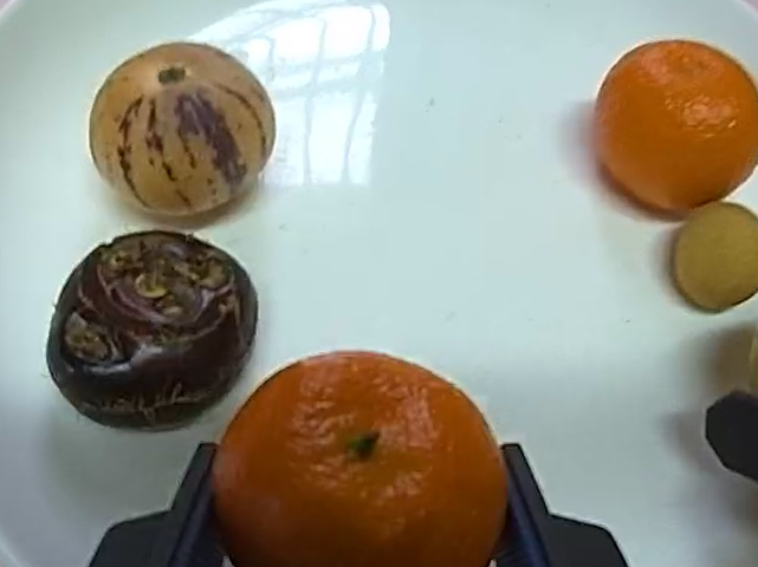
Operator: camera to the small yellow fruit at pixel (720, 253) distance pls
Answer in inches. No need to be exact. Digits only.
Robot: 6
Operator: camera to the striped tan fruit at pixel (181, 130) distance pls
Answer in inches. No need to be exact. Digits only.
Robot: 6
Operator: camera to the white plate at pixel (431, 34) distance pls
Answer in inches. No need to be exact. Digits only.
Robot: 8
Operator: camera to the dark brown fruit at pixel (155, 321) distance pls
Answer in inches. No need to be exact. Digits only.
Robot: 5
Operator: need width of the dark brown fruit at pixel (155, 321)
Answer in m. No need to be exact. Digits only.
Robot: 0.04
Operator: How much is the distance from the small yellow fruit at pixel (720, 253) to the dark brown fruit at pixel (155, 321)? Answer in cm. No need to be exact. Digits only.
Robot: 13
